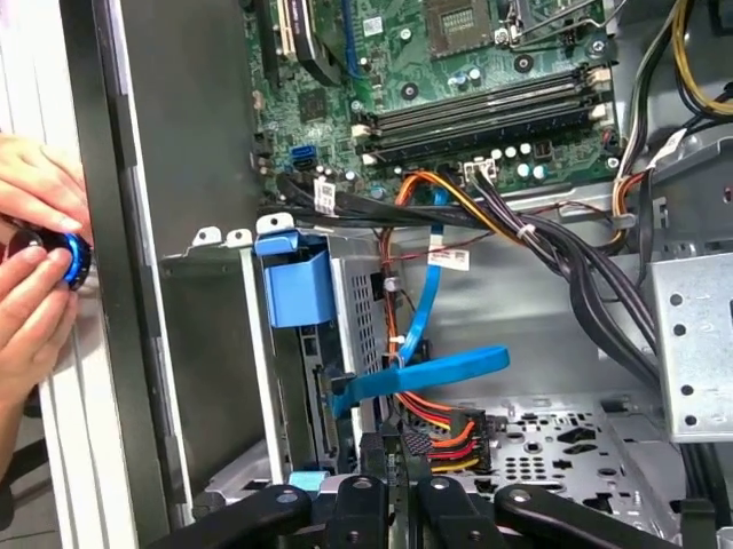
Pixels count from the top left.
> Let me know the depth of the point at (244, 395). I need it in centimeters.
28.7 centimeters
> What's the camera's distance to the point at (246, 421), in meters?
0.283 meters
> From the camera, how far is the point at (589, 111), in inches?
10.3 inches
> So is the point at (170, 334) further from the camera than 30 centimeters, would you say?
no
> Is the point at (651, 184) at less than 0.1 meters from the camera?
no
